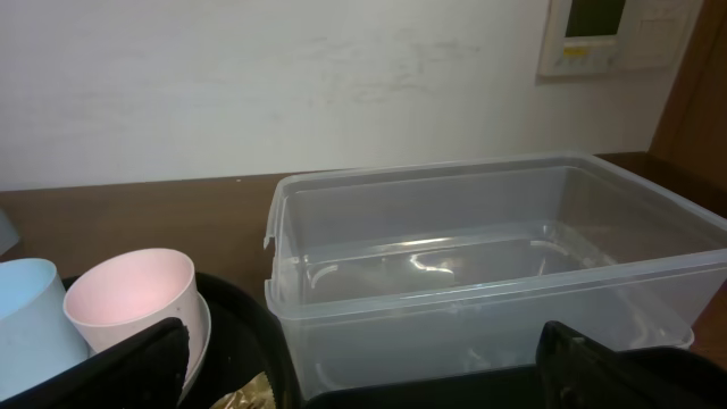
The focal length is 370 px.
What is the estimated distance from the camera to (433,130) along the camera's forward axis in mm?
620

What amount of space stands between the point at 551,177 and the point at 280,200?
0.290 metres

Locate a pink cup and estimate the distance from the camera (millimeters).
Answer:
(131, 301), 263 millimeters

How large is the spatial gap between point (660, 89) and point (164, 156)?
840 mm

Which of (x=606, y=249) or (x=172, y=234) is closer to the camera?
(x=606, y=249)

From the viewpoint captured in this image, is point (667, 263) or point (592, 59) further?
point (592, 59)

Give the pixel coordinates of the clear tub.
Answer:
(489, 274)

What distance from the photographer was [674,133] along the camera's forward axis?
2.079 feet

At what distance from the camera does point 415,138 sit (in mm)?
624

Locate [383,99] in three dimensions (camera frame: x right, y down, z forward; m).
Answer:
(0.037, -0.166, 0.589)

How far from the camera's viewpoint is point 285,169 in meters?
0.632

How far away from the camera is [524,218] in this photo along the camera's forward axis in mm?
421

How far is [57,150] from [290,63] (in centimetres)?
39.8

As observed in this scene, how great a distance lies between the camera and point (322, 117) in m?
0.595

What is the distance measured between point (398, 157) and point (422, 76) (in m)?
0.138

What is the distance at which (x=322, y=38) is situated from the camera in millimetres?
537

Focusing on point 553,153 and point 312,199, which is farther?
point 553,153

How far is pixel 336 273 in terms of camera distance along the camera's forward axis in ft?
1.248

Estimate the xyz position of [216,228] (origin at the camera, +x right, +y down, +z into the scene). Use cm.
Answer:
(-18.7, 3.4, 47.8)
